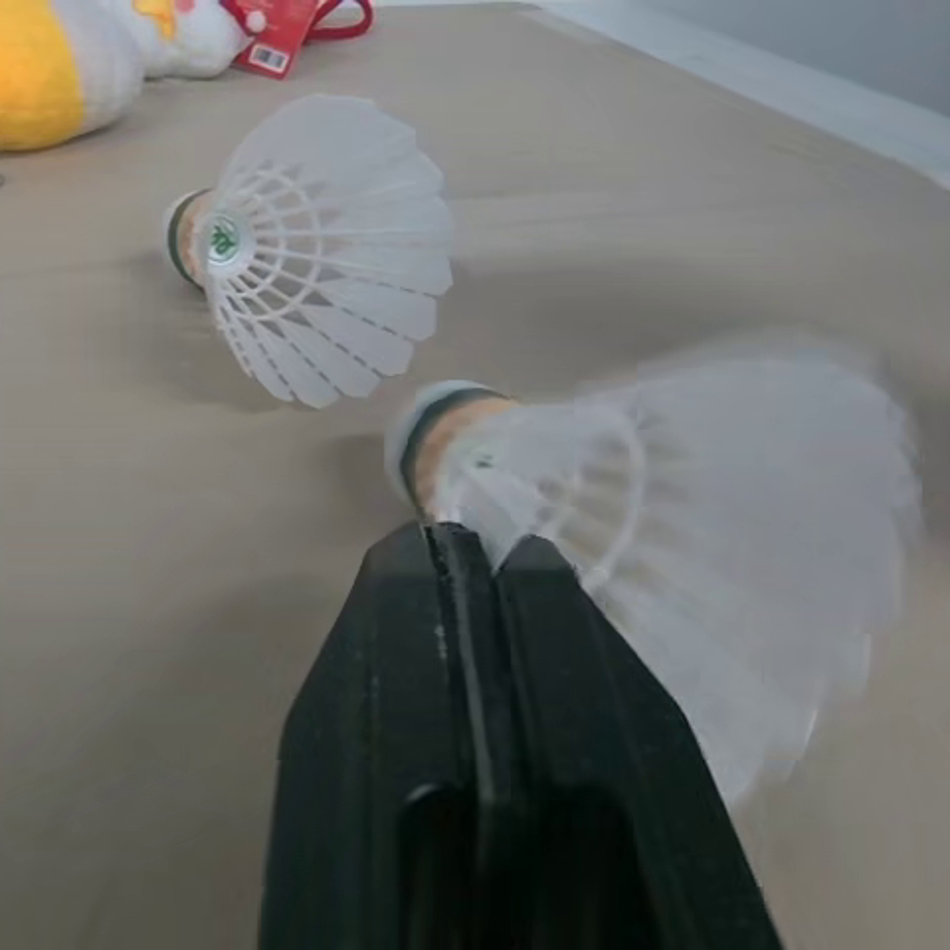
**When rendering a z-buffer whose values increase with distance from the camera, which has the larger value, the held shuttlecock seen at (681, 535) or the loose shuttlecock seen at (323, 248)?**
the loose shuttlecock

**Raising the minimum range of a depth filter until one of the loose shuttlecock seen at (323, 248) or the held shuttlecock seen at (681, 535) is dropped, which goes first?**
the held shuttlecock

